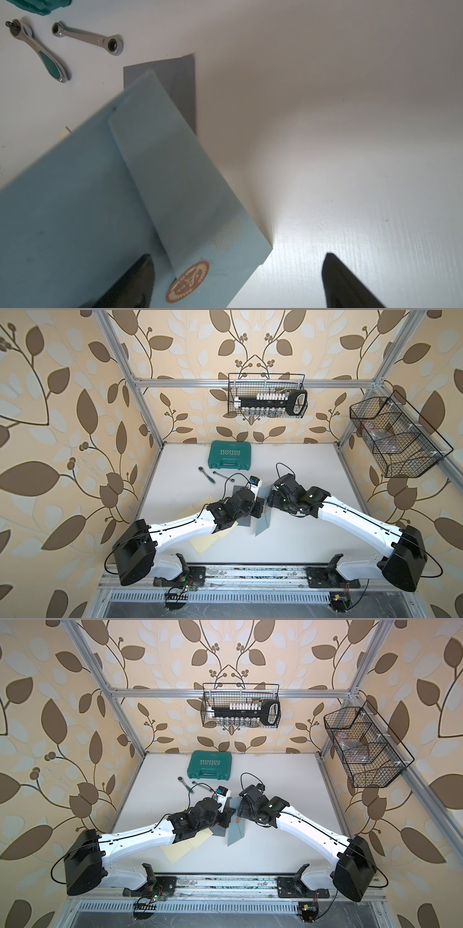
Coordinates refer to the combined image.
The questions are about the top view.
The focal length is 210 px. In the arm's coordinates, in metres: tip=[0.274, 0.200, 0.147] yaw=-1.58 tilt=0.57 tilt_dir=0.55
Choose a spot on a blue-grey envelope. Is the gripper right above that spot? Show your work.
Blue-grey envelope: pixel (56, 223)
Spot straight below the gripper: (279, 200)
Error right in the image ≈ -0.052 m
Error up in the image ≈ 0.025 m (measured parallel to the ground, though from here the point appears below the landing spot)
Image right, in the arm's axes = (cos(yaw), sin(yaw)) = (cos(-1.58), sin(-1.58)) = (-0.009, -1.000)
Image up, in the arm's axes = (-sin(yaw), cos(yaw)) = (1.000, -0.009)
Move = error right × image right + error up × image up = -0.052 × (-0.009, -1.000) + 0.025 × (1.000, -0.009) = (0.025, 0.052) m
Goal = tip + move = (0.274, 0.200) + (0.025, 0.052) = (0.299, 0.252) m
Distance to move = √(0.025² + 0.052²) = 0.058 m
Lined up (within 0.02 m)? 0.058 ≥ 0.02, so no
